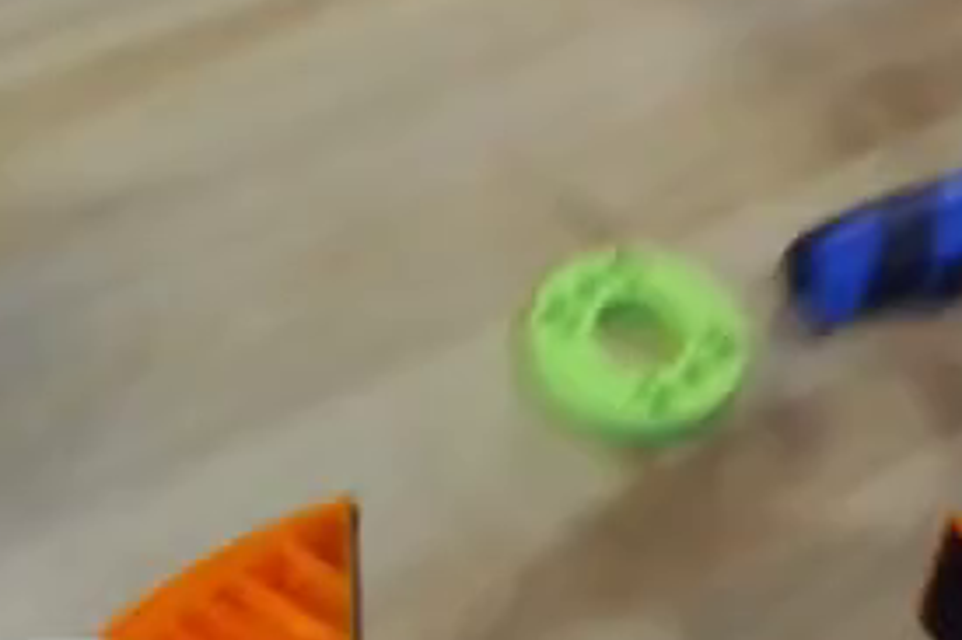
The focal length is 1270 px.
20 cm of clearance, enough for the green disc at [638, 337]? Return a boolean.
true
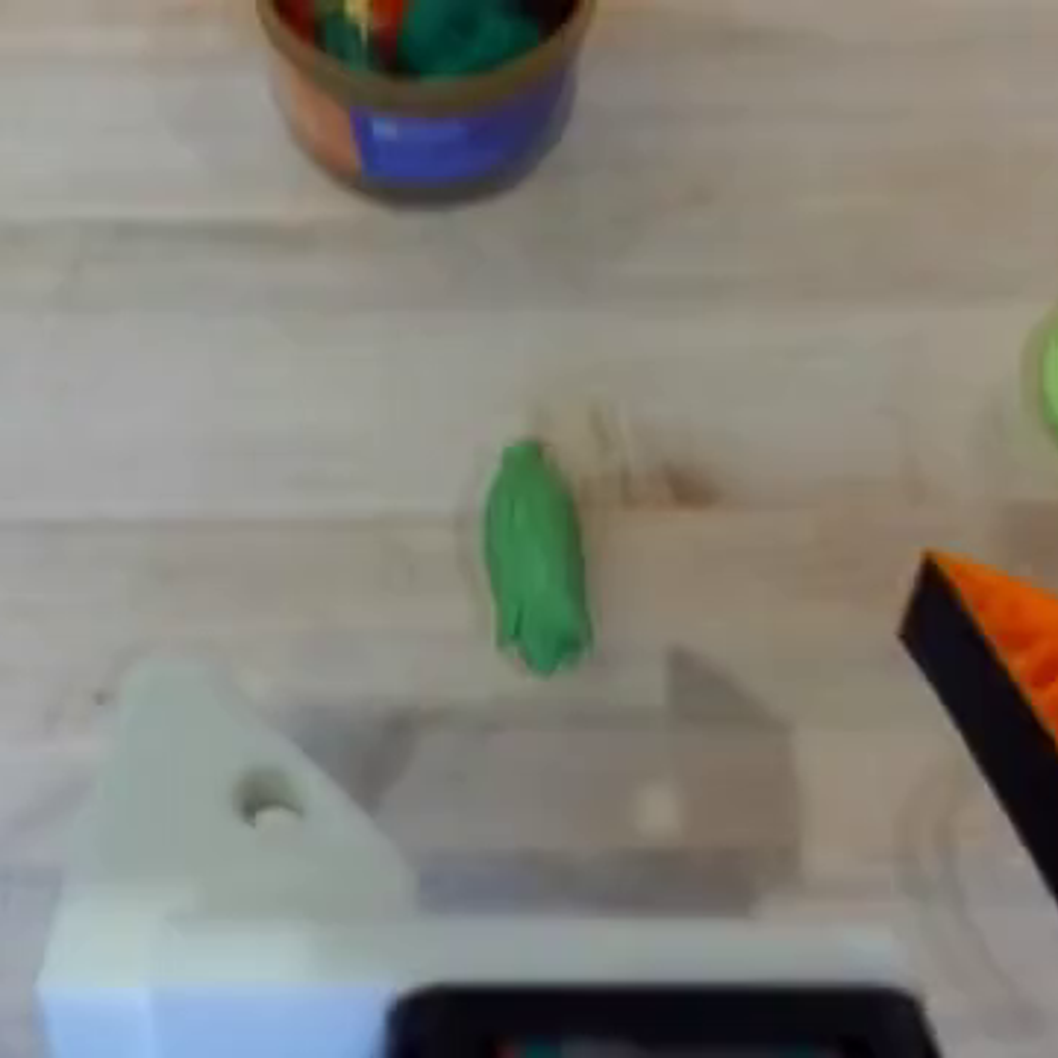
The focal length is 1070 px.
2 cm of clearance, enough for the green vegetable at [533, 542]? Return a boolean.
false
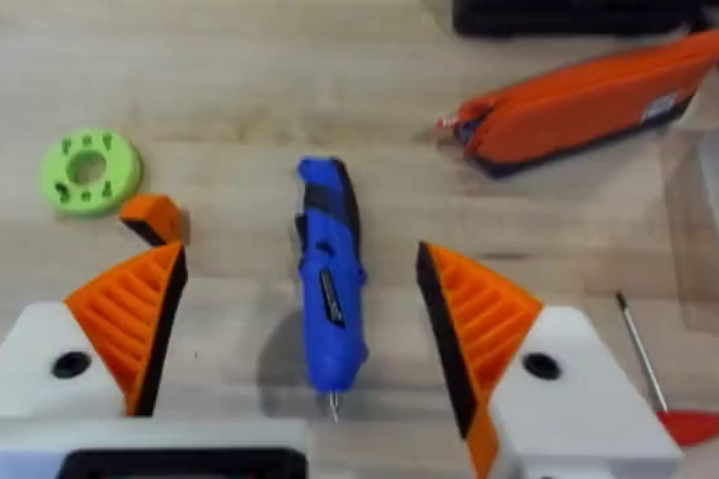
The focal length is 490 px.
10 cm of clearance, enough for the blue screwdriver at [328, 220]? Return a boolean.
true
